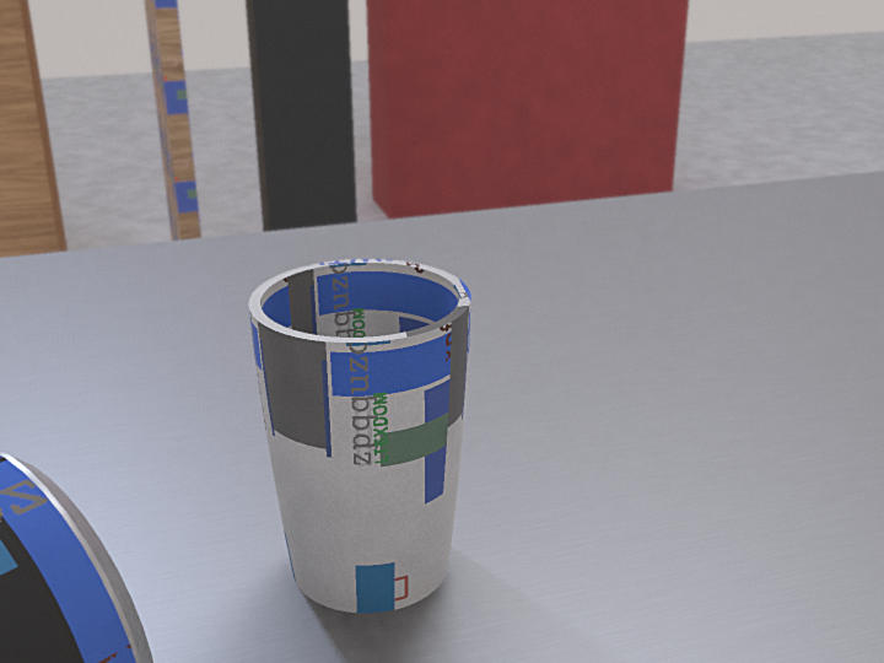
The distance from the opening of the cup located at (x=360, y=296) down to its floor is 7.6 cm.
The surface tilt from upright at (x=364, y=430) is 3°.
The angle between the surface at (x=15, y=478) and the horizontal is 11°.
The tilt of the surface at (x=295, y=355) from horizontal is 89°.
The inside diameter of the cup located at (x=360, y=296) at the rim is 4.8 cm.
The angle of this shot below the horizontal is 24°.
